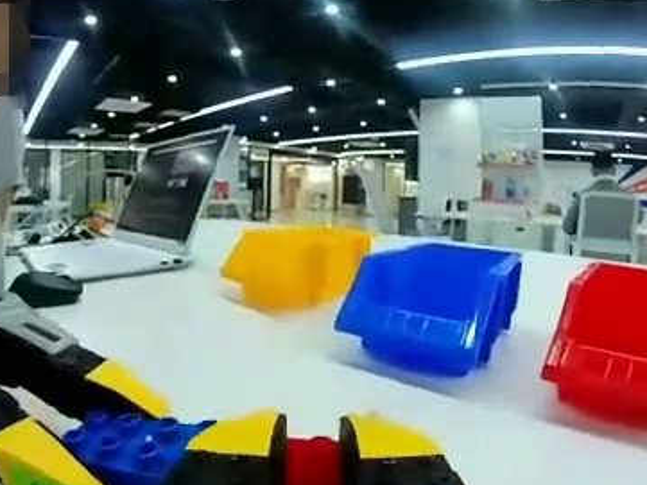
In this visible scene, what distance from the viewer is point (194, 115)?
5.165 meters

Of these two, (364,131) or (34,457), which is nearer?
(34,457)

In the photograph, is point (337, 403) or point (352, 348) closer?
point (337, 403)

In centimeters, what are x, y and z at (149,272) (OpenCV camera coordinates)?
(-27.5, 4.9, 55.3)

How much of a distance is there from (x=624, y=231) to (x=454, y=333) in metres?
2.569

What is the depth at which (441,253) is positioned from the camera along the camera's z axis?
39.5 centimetres

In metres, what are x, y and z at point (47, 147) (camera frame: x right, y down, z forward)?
(-4.246, -1.462, 4.548)

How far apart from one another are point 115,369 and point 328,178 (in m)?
4.853

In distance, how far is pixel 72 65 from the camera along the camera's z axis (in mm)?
3642

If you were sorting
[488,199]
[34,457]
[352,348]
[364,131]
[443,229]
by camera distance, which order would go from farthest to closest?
[364,131] > [443,229] > [488,199] > [352,348] > [34,457]

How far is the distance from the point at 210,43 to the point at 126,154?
7.791 feet

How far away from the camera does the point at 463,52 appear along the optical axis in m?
3.553

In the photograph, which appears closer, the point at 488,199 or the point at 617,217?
the point at 617,217

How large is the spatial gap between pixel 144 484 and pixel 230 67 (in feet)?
16.051

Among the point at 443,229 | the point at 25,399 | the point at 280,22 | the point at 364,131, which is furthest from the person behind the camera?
the point at 364,131

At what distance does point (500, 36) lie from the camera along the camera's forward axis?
3072 mm

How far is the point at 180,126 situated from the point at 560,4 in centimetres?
510.2

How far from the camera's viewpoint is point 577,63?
332.0cm

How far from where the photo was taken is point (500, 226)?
2.999 meters

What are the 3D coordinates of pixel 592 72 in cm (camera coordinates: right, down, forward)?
(334.3, -208.1, 343.3)

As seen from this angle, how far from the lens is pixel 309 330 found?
1.161 feet

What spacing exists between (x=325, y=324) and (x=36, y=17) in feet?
13.926

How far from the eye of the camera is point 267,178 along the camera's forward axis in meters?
4.967
